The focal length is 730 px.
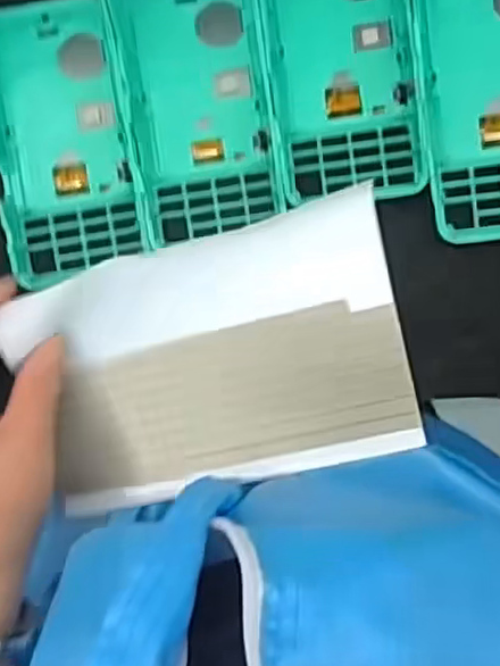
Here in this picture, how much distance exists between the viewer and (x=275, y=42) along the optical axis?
15.18 inches

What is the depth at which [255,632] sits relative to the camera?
0.185 m

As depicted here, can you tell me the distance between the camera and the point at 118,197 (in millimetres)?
390

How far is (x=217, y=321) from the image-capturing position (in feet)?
1.269

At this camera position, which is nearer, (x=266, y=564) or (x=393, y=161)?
(x=266, y=564)

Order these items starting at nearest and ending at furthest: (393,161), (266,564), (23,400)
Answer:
(266,564), (23,400), (393,161)

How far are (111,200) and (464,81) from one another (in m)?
0.193

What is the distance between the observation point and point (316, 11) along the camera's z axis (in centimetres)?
38.7

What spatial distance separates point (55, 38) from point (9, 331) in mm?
167

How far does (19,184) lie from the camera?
1.276 ft

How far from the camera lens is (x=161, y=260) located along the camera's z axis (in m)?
0.370

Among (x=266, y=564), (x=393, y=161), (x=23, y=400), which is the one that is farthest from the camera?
(x=393, y=161)

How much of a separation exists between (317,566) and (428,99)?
0.252m

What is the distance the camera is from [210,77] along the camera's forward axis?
1.275 ft

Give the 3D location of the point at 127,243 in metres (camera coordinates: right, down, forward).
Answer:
(-0.066, -0.049, 0.392)

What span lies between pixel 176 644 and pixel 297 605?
4.1 cm

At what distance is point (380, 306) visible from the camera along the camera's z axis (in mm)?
378

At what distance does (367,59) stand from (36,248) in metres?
0.203

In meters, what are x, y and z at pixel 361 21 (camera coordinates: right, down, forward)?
(0.059, -0.165, 0.384)

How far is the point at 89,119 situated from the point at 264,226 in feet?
0.377

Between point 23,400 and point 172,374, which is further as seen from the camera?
point 172,374

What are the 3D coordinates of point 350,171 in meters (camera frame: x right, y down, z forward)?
(0.053, -0.086, 0.386)

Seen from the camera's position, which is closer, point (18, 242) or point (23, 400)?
point (23, 400)
